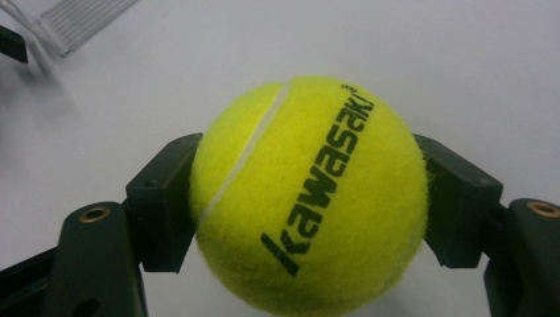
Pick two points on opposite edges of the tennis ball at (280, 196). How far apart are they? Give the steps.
Real size ≈ 6.1 cm
Endpoints: (190, 196), (425, 196)
Size in the image = 425 − 190 = 235 px
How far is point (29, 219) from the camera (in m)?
0.220
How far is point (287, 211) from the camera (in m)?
0.064
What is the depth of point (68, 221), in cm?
6.7
